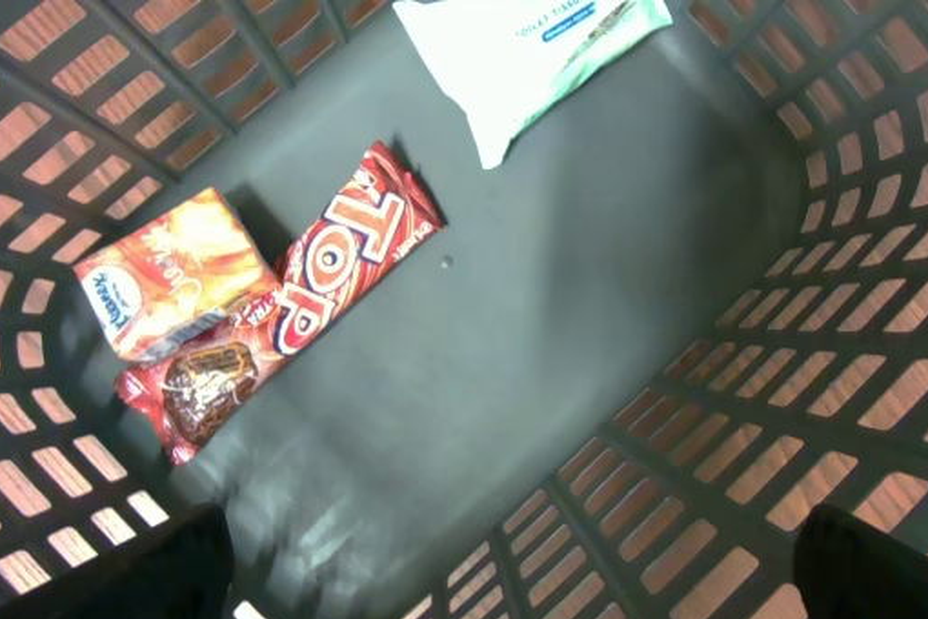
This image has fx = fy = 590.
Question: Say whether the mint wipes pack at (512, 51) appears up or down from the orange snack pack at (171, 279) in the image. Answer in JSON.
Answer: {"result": "up"}

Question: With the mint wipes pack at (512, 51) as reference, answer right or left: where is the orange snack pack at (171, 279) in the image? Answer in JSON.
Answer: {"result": "left"}

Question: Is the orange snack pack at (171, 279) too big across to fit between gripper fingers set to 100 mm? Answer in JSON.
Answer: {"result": false}

